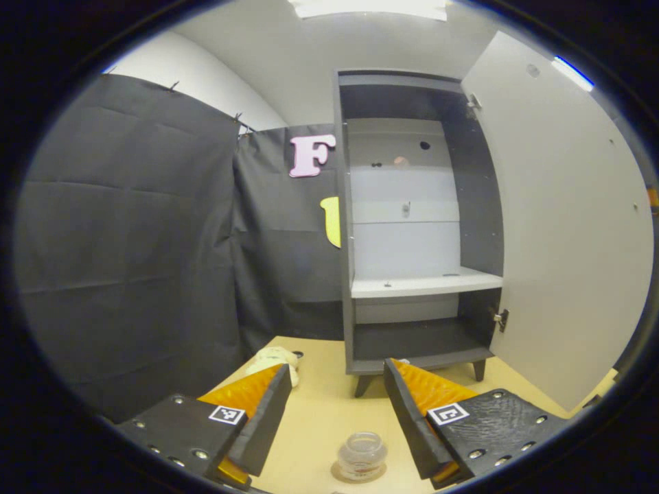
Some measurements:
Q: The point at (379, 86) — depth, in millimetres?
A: 426
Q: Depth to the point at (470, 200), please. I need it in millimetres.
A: 527
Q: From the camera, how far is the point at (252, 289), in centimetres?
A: 103.5
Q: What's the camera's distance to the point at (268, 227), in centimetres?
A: 107.5
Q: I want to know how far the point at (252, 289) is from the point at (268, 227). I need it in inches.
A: 14.3
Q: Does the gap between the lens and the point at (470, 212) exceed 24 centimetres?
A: Yep
